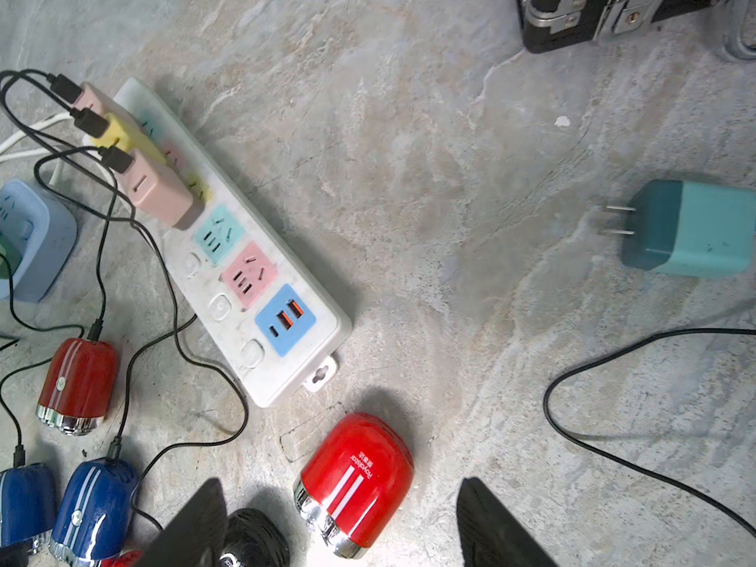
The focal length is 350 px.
Cropping away the upper part of the picture bit by bit, which of the red shaver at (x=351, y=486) or the white power strip is the last to remain? -> the red shaver
Which of right or left would make the claim 'the white power strip isn't on the gripper's ___' a lie, judging by the camera view? -> left
Going from the bottom of the image toward the top, which do you get to later: the white power strip or the red shaver? -> the white power strip
From the camera's point of view, which way should the gripper move to reach the white power strip, left or right? -> left
